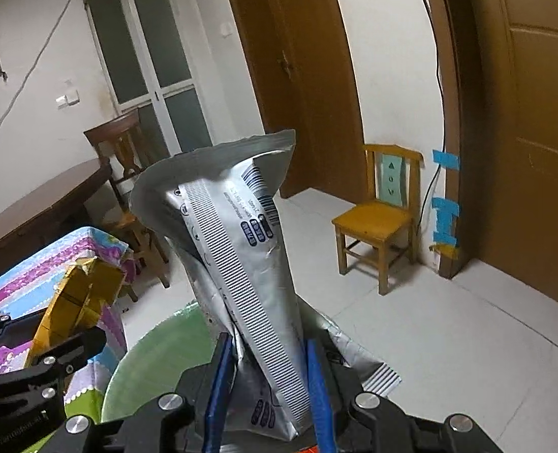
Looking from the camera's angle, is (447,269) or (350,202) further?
(350,202)

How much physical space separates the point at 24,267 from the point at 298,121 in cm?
198.3

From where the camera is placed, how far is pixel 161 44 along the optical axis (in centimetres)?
222.5

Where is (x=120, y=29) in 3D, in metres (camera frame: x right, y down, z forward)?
(-1.258, -1.682, 1.951)

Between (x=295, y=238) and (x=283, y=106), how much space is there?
1021mm

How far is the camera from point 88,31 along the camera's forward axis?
5.784 ft

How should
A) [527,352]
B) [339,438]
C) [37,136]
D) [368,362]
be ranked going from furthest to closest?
[37,136]
[527,352]
[368,362]
[339,438]

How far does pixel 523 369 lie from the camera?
0.786 metres

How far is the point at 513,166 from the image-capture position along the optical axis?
3.419 feet

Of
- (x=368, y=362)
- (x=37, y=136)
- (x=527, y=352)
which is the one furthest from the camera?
(x=37, y=136)

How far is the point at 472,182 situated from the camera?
116.2 centimetres

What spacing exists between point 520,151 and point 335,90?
1.103m

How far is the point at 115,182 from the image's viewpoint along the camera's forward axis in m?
2.083

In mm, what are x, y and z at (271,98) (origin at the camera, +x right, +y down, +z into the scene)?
(-48, -938, 2150)

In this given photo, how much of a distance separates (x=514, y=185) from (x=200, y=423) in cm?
145.7

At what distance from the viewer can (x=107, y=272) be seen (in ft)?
0.544

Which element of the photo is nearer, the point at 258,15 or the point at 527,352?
the point at 527,352

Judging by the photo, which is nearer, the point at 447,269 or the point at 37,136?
the point at 447,269

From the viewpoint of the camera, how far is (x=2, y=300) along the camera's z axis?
0.475 meters

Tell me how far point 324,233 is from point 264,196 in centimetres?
178.0

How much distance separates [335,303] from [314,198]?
3.842ft

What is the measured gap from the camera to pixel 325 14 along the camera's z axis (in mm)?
1461

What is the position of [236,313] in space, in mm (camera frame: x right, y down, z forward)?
(-15, 30, 105)
